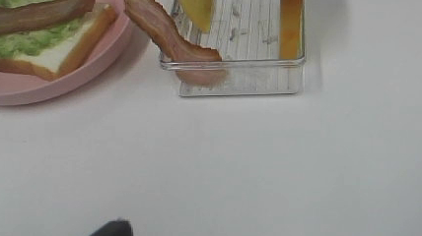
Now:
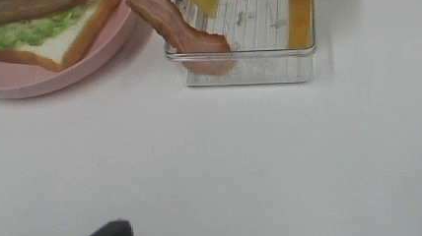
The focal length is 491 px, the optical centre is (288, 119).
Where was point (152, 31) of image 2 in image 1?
[147, 44]
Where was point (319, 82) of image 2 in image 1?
[309, 94]
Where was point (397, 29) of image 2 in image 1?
[384, 46]
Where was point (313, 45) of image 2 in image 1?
[302, 57]
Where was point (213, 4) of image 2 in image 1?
[207, 21]
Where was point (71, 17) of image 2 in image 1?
[69, 29]
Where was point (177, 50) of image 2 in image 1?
[172, 60]
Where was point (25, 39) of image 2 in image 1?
[22, 49]
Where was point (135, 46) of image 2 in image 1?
[130, 59]
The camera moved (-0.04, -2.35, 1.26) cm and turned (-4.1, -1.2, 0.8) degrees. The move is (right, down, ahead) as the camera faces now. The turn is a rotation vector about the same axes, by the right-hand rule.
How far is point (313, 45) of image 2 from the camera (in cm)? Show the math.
Match in image 1: (302, 57)
Lens distortion: small
Without the rotation = (302, 57) rotated by (4.1, 1.2, -0.8) degrees = (311, 21)
Parallax in y = 21 − 45 = -24 px
Pixels from centre = 21 − 119 = -98 px
Depth = (focal length × move down − pixels from centre × move ahead) ÷ parallax = (491 × (-2.35) − (-98) × 1.26) ÷ (-24) = (-1153.85 − (-123.48)) ÷ (-24) = -1030.37 ÷ (-24) = 42.9 cm
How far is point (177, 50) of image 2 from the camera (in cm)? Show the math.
Match in image 1: (172, 60)
Lens distortion: small
Without the rotation = (172, 60) rotated by (4.1, 1.2, -0.8) degrees = (181, 26)
Parallax in y = 26 − 50 = -24 px
Pixels from centre = 26 − 119 = -93 px
Depth = (focal length × move down − pixels from centre × move ahead) ÷ parallax = (491 × (-2.35) − (-93) × 1.26) ÷ (-24) = (-1153.85 − (-117.18)) ÷ (-24) = -1036.67 ÷ (-24) = 43.2 cm
